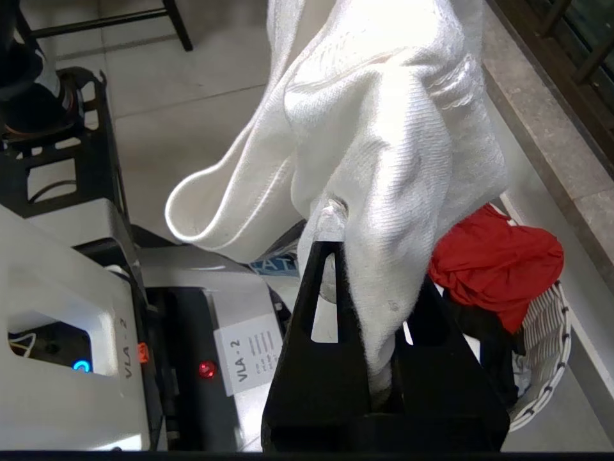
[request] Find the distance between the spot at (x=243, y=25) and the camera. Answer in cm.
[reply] 139 cm
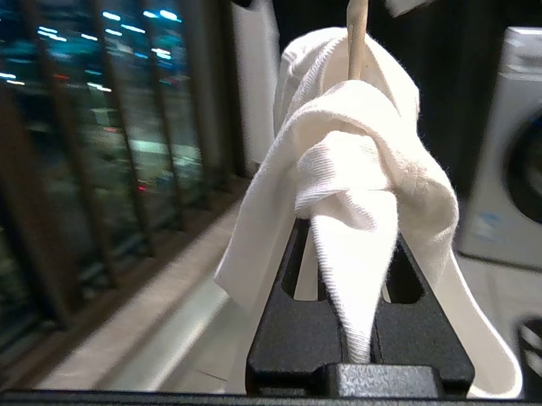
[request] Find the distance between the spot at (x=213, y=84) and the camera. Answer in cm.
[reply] 113 cm
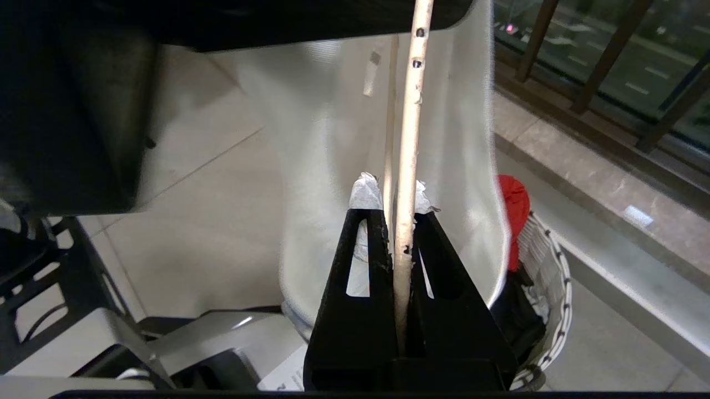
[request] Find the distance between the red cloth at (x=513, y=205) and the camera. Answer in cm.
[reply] 56 cm
